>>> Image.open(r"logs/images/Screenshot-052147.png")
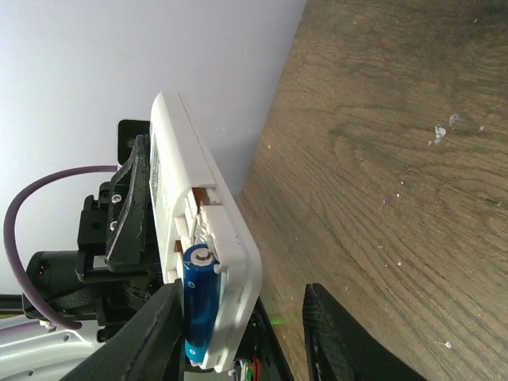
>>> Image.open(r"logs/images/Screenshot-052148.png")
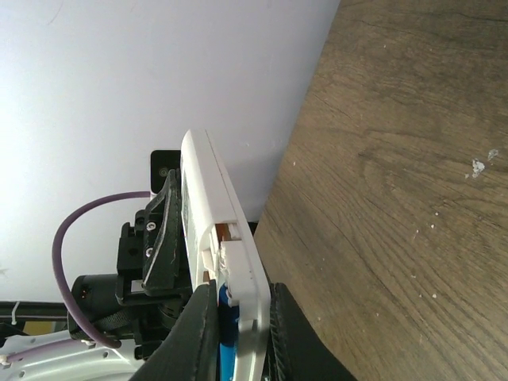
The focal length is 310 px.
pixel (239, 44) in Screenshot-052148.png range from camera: 53.9 centimetres.
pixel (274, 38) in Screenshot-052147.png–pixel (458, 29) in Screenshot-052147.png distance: 37.3 centimetres.
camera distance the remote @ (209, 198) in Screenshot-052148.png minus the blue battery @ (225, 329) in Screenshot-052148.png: 2.9 centimetres.
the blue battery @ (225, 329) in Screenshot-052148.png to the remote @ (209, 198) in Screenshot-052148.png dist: 4.6 centimetres.
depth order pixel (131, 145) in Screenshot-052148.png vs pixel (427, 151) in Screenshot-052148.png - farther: Pixel (131, 145) in Screenshot-052148.png.
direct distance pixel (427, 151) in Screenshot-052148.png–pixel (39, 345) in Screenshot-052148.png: 46.2 centimetres.
